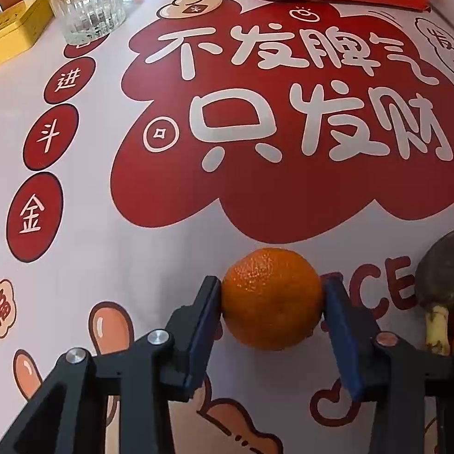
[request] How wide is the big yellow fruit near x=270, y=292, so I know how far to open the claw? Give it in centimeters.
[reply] Looks like 4.0 centimeters.
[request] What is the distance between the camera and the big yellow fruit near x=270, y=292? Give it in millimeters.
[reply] The depth is 104 millimeters.
